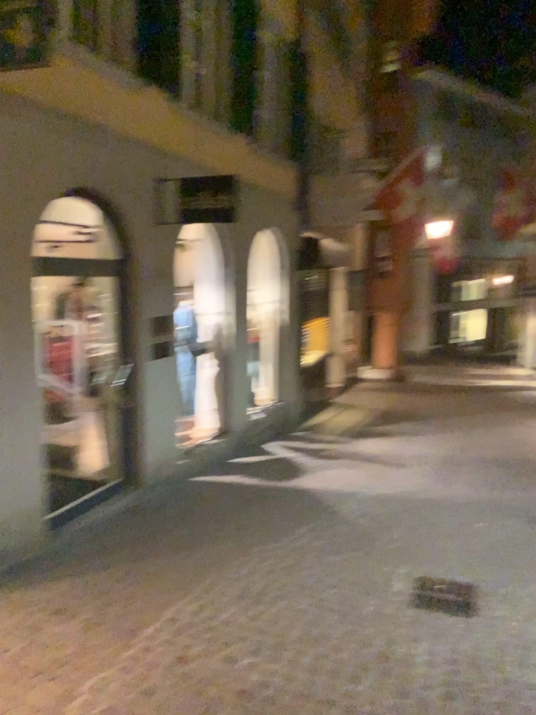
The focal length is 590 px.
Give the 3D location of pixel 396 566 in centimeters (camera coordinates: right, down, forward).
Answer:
(91, 153, 416)

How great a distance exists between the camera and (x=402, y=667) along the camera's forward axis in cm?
290

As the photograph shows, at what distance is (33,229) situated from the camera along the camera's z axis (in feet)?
13.1

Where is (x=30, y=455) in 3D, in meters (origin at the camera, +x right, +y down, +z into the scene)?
(-1.61, 0.72, 4.04)

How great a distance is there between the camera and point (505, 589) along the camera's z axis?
384cm

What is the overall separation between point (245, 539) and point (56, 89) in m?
3.53

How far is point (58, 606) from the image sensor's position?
11.1 feet

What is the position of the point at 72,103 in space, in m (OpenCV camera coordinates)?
(-1.37, -1.74, 4.18)

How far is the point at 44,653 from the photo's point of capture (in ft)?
9.46

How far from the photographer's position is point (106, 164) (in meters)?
4.77

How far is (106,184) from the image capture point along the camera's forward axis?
4.84 m

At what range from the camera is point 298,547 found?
447 centimetres

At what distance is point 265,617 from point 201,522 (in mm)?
1647

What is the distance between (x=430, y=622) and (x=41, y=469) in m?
2.77

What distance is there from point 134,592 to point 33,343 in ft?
5.76

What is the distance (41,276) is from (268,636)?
9.38 feet

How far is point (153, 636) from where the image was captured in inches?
121
